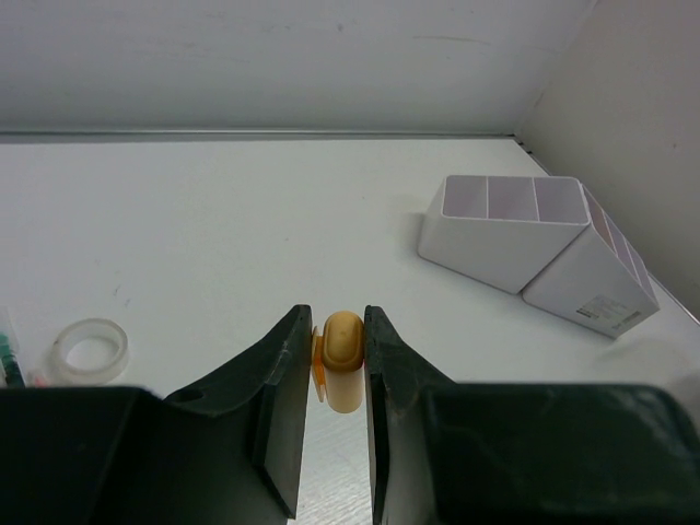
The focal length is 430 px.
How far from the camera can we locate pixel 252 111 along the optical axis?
0.624 metres

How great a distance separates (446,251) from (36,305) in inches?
16.25

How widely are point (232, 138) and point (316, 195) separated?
157 mm

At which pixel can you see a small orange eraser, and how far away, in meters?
(343, 372), 0.139 meters

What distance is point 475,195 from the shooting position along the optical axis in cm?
52.2

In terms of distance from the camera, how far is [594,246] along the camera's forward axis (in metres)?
0.459

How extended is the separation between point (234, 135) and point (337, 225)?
216 mm

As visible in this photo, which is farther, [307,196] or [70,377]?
[307,196]

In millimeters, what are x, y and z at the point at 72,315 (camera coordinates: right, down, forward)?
(-233, 40, 351)

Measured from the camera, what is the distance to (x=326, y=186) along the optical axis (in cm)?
56.9

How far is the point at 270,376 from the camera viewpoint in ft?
0.286

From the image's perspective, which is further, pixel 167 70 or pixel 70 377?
pixel 167 70

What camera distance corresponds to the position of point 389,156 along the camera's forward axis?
0.667 meters

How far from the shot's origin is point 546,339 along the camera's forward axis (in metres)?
0.512

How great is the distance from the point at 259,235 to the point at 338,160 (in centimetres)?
20.4

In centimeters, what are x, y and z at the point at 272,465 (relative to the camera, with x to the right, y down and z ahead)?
(-1.6, 4.0, 8.5)

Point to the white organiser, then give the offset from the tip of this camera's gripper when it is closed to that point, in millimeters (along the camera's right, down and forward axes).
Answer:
(491, 254), offset (170, -33, 356)

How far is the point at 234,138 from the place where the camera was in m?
0.597

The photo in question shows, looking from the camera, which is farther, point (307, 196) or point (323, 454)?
point (307, 196)
